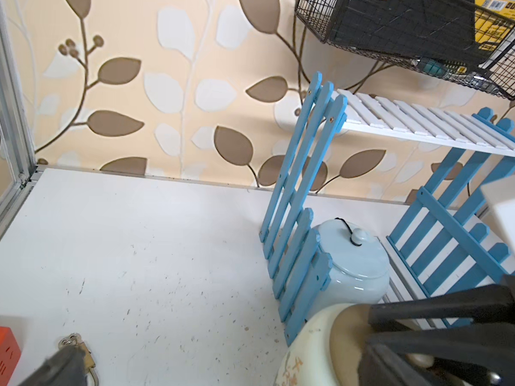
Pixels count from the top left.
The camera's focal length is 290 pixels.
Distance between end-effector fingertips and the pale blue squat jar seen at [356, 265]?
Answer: 31.3 cm.
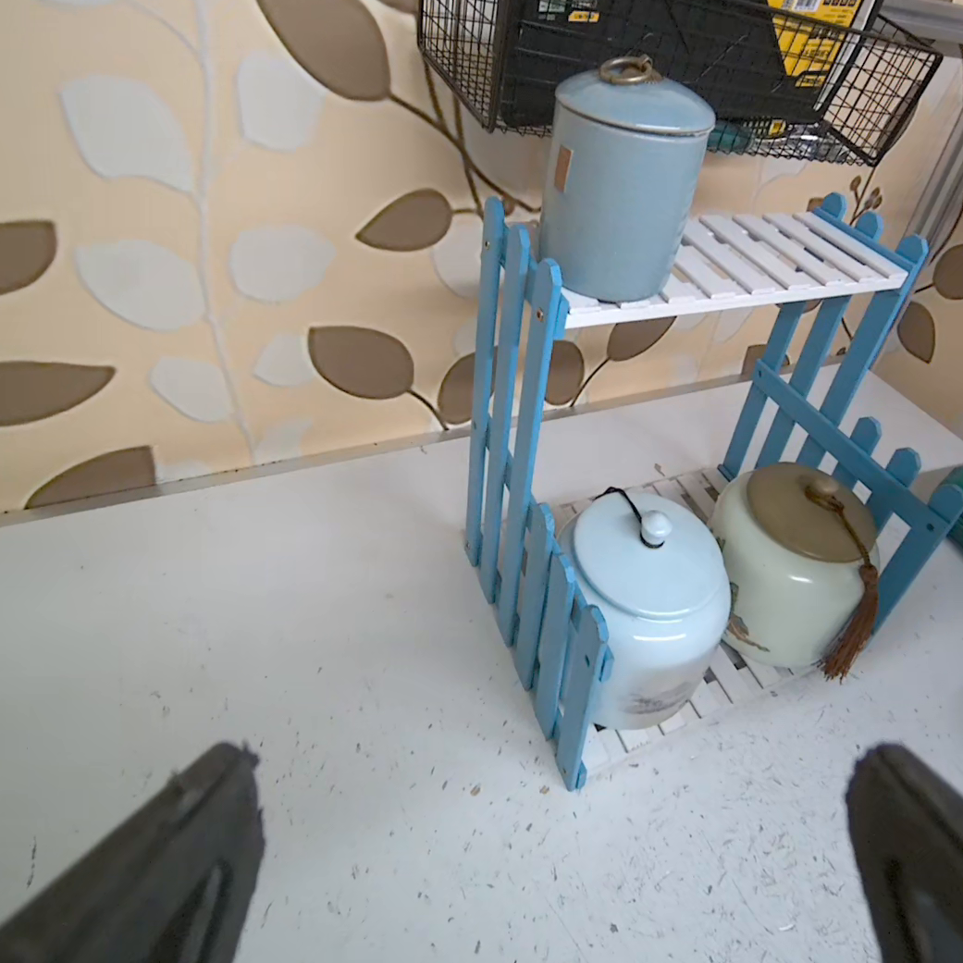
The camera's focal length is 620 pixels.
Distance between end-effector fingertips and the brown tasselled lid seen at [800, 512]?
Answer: 40.0 cm.
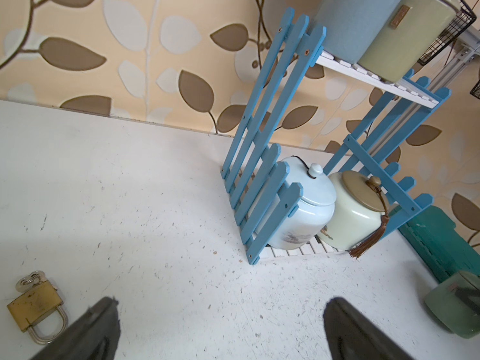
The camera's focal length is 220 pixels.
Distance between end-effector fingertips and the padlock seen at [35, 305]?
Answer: 24.3 cm.
